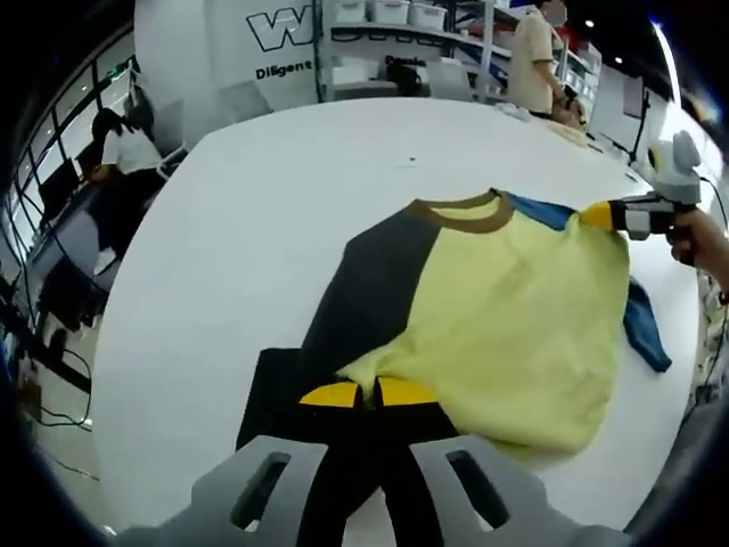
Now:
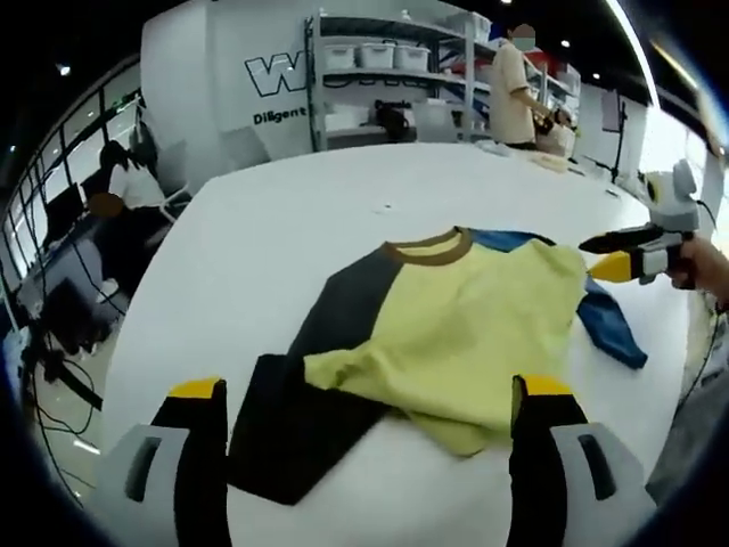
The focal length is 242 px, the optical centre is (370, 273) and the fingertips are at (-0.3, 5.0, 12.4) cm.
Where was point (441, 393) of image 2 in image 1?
[497, 406]
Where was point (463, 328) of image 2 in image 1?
[513, 319]
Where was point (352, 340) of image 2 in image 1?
[385, 329]
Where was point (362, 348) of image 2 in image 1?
[400, 342]
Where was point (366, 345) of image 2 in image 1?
[404, 338]
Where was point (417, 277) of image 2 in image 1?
[457, 246]
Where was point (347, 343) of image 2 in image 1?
[380, 334]
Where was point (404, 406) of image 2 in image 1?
[455, 421]
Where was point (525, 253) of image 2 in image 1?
[569, 228]
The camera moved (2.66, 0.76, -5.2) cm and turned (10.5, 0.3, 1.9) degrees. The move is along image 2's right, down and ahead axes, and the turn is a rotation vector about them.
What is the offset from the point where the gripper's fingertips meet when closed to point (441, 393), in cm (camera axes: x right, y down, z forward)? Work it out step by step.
In image 1: (497, 406)
Lens distortion: too large to triangulate
Estimated depth ≈ 14.1 cm
Right of the camera ≈ 4.7 cm
Down from the camera ≈ 8.0 cm
Offset = (right, down, depth) - fingertips = (4.7, 8.0, 14.1) - (-0.3, 5.0, 12.4) = (5.0, 3.0, 1.7) cm
Between the fingers? no
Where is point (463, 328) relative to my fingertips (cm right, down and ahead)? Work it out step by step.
In image 1: (513, 319)
Lens distortion: too large to triangulate
Estimated depth ≈ 18.1 cm
Right of the camera ≈ 7.5 cm
Down from the camera ≈ 4.5 cm
Offset = (right, down, depth) - fingertips = (7.5, 4.5, 18.1) - (-0.3, 5.0, 12.4) = (7.8, -0.5, 5.7) cm
Between the fingers? no
